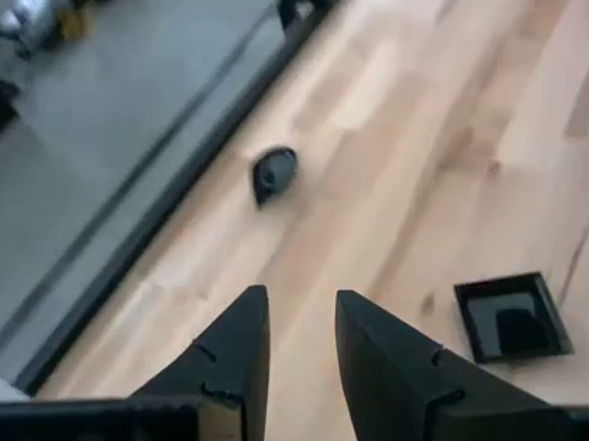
<question>If the robot picked up the small dark square plate at (512,322) and carried it over to the board at (490,108), would it move up or down in the image?
1. up
2. down</question>
<answer>1.</answer>
<question>Would you say the claw sits to the right of the small dark square plate at (512,322)?
1. Yes
2. No</question>
<answer>2.</answer>
<question>In the frame, are the gripper jaws left or right of the board at (490,108)?
1. right
2. left</question>
<answer>2.</answer>
